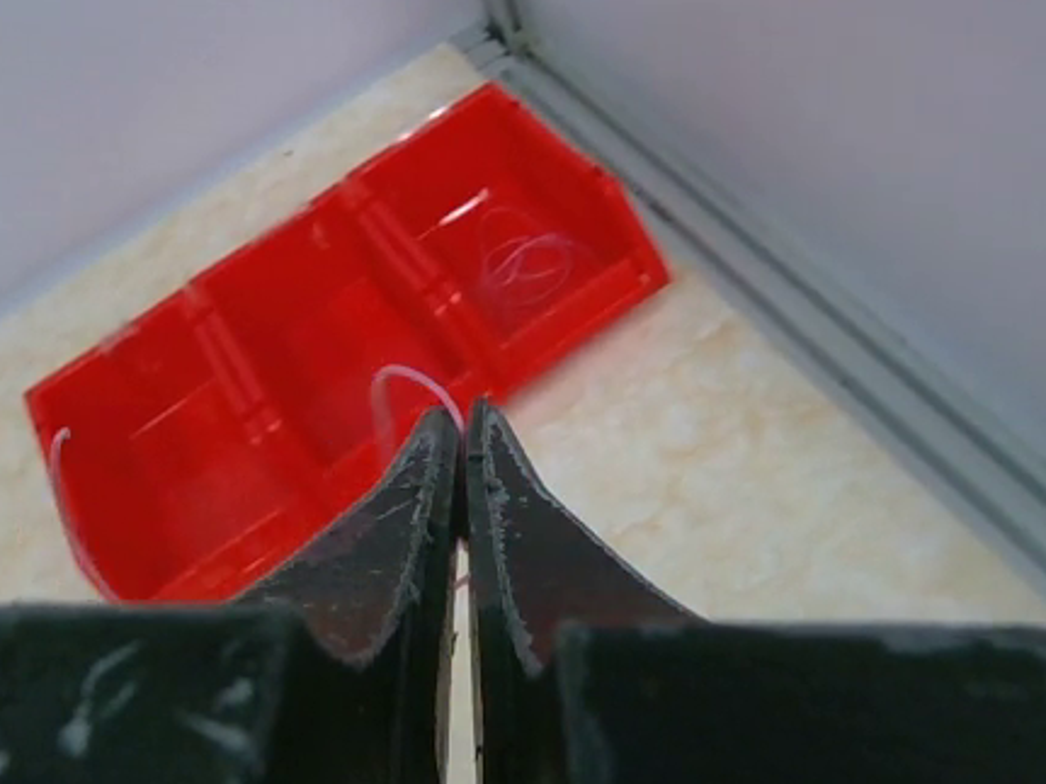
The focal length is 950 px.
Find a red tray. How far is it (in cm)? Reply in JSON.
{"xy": [209, 435], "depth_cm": 62.6}
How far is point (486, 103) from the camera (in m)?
0.629
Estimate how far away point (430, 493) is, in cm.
10.5
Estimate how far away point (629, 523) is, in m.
0.512
